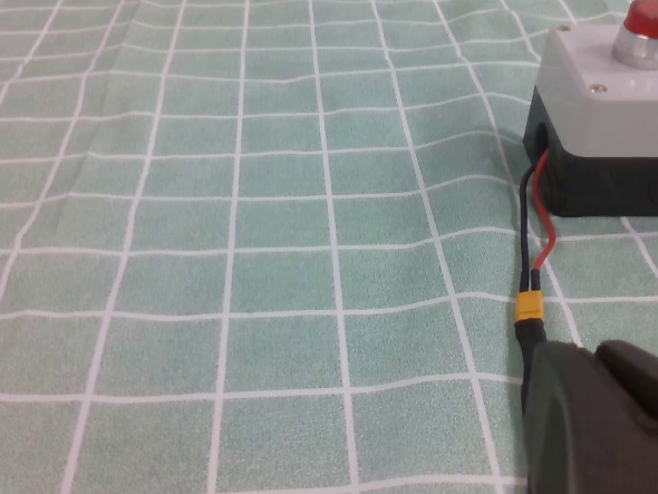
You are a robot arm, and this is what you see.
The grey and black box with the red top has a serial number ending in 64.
**Question:** Depth estimate for the yellow connector at pixel (528, 309), please. Spell it out.
**Answer:** twenty-seven centimetres

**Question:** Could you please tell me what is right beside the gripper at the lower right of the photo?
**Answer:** A black cable

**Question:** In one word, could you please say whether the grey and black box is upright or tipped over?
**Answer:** Upright

**Question:** is point (318, 394) closer than 54 centimetres to the camera
**Answer:** yes

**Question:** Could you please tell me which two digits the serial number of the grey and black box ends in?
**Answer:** 64

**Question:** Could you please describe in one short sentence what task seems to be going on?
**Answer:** The gripper seems to be working near a cable that is attached to a box with a red top.

